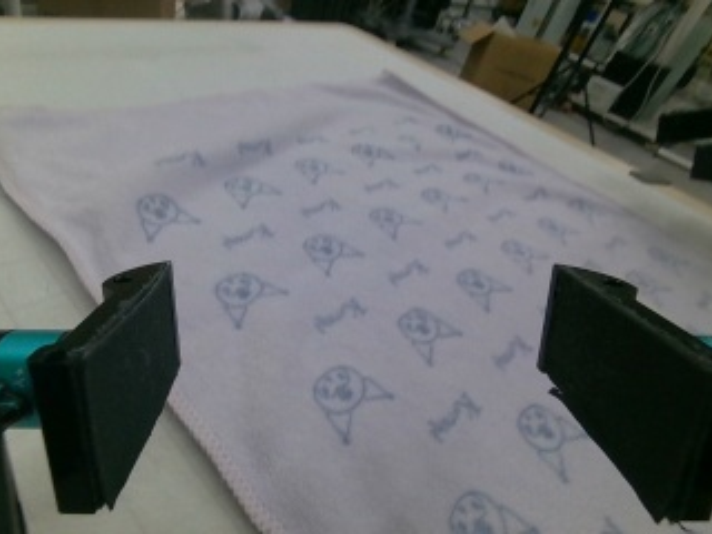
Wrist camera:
true distance point (x=463, y=366) to point (x=61, y=357) - 0.17 metres
Distance (point (x=130, y=512), point (x=370, y=466)) - 0.07 metres
distance between point (x=557, y=34) and point (x=56, y=65) - 3.84 metres
